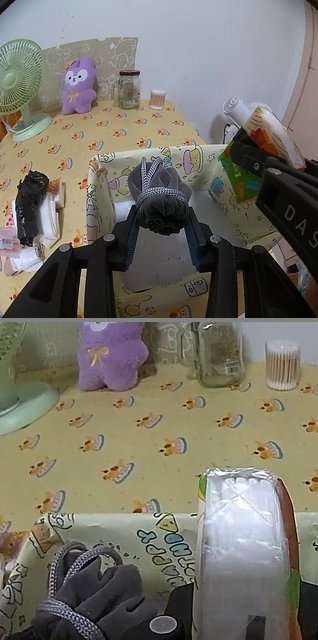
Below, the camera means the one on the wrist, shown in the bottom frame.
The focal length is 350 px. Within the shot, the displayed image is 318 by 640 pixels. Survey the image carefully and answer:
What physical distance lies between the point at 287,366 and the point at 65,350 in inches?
18.24

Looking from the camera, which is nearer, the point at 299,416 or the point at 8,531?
the point at 8,531

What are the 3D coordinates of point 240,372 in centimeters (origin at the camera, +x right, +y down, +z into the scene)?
(12.7, -17.6, 53.9)

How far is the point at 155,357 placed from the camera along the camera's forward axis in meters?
0.665

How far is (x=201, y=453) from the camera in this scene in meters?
0.419

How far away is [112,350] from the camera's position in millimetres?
562

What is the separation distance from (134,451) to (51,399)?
25.6 cm

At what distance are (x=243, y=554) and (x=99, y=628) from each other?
3.11 inches

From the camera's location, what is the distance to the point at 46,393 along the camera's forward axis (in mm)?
611

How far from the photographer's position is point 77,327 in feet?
2.172

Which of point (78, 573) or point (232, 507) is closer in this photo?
point (232, 507)

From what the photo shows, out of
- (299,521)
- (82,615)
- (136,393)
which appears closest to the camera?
(82,615)

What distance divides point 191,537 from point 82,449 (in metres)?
0.303

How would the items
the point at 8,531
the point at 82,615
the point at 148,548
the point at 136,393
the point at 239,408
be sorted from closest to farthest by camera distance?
the point at 82,615 < the point at 148,548 < the point at 8,531 < the point at 239,408 < the point at 136,393

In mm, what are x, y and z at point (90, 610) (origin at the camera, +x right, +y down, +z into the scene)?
(-30, 51, 134)

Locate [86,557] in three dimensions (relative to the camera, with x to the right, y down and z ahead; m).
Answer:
(-0.034, 0.034, 0.157)

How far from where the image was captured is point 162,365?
0.671 m

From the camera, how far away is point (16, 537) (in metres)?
0.326

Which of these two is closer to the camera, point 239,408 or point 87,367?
point 239,408

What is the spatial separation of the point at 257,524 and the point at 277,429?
0.384 m

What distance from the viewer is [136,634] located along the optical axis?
0.079 metres

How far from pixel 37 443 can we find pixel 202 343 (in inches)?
11.60

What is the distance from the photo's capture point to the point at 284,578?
0.072m
